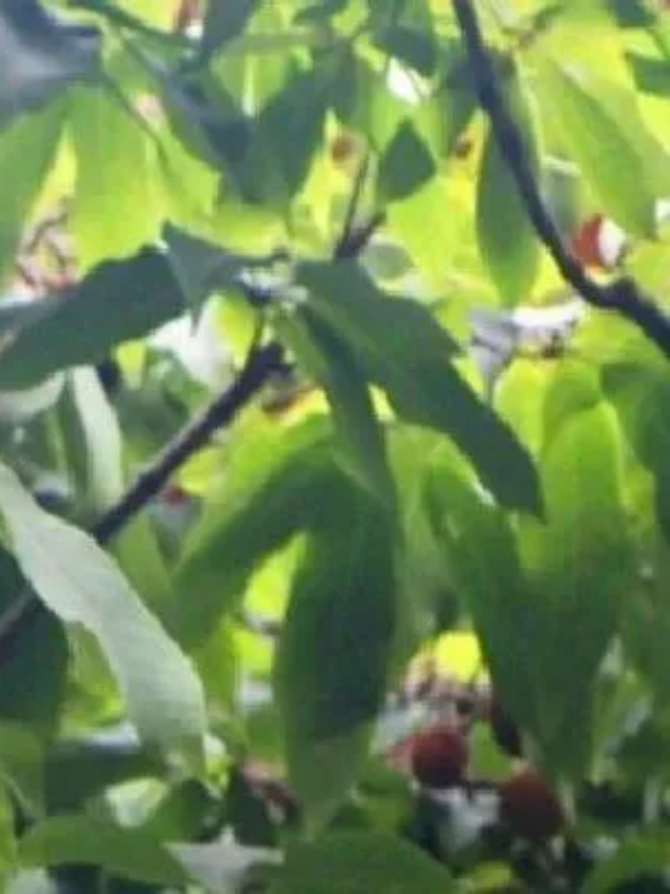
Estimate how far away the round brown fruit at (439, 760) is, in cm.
157.1
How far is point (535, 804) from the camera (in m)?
1.557
